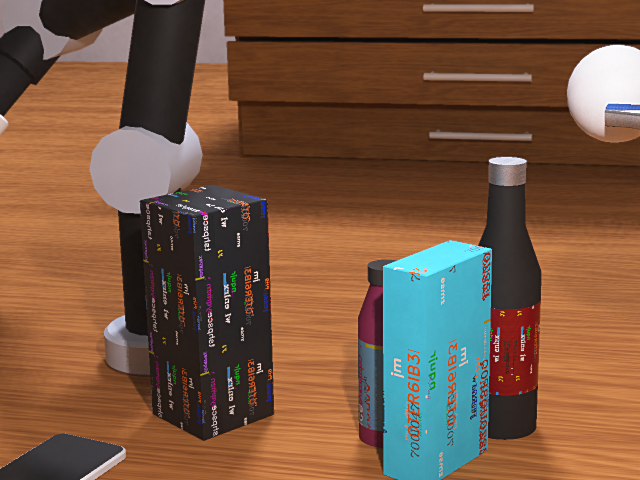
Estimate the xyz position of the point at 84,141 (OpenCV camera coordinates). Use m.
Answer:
(-0.442, -0.185, 2.277)

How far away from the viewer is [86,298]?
4.551ft

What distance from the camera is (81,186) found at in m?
1.924

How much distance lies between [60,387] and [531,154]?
3.517 ft

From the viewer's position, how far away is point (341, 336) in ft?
4.113

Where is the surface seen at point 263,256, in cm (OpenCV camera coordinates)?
(-4.8, 1.4, 102.3)

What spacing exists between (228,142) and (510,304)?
1.325 meters

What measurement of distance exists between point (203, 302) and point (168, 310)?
0.148 feet

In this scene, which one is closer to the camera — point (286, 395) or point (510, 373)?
point (510, 373)

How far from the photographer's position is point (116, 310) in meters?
1.345

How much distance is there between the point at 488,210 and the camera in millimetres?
985

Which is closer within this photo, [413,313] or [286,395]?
[413,313]

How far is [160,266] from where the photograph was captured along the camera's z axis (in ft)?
3.331

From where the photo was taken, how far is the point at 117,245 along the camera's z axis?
1.595 meters

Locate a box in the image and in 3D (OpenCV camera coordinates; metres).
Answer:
(208, 309), at (-0.091, 0.057, 0.994)

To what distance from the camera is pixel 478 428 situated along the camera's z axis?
0.975 m

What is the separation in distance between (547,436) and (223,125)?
1496 millimetres
